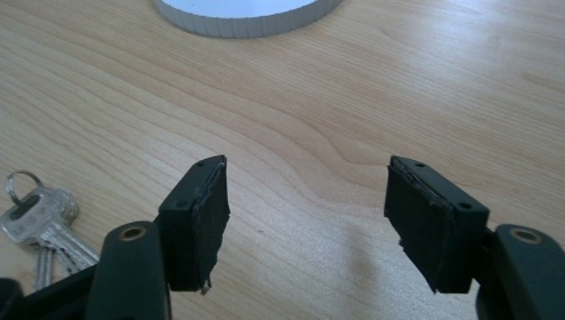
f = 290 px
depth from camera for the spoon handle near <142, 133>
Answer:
No spoon handle in view.
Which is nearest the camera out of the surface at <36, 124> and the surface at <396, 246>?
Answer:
The surface at <396, 246>.
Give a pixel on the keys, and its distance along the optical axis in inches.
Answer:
<36, 223>, 5.0 inches
